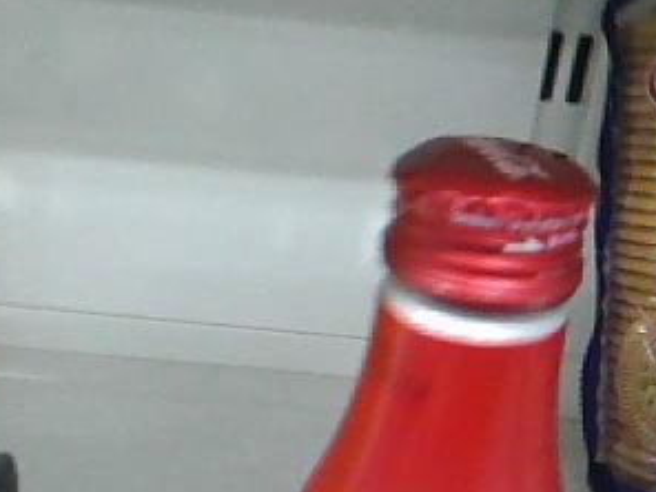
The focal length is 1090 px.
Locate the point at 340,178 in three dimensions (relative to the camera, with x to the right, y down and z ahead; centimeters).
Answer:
(0.5, -2.8, 45.9)

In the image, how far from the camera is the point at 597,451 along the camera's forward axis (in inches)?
15.16

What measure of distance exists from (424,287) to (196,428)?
297mm

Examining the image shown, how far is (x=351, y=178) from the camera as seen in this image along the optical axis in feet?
1.505

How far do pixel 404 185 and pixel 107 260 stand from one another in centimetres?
33.2

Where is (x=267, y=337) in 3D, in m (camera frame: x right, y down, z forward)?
(-0.027, 0.041, 0.482)

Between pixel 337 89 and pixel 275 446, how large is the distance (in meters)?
0.145

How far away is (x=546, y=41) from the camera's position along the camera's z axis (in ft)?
1.437

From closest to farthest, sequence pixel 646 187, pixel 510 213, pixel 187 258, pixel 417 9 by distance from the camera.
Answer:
pixel 510 213 → pixel 646 187 → pixel 417 9 → pixel 187 258

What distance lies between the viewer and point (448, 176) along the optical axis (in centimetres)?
15.2

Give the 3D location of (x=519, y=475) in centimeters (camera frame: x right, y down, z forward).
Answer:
(2.8, 3.4, 16.1)

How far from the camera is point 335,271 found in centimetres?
47.3

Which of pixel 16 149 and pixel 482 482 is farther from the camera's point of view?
pixel 16 149

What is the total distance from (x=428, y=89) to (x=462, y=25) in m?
0.029

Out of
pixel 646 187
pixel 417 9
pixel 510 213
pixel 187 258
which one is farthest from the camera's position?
pixel 187 258

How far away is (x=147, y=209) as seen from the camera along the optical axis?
1.518 ft

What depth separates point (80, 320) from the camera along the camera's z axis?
0.478m

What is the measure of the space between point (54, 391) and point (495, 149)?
329 millimetres

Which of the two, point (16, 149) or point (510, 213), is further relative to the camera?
point (16, 149)

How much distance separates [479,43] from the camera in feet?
1.438

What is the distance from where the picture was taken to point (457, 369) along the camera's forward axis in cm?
15.3

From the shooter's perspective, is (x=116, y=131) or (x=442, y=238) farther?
(x=116, y=131)

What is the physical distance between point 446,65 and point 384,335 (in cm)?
29.8
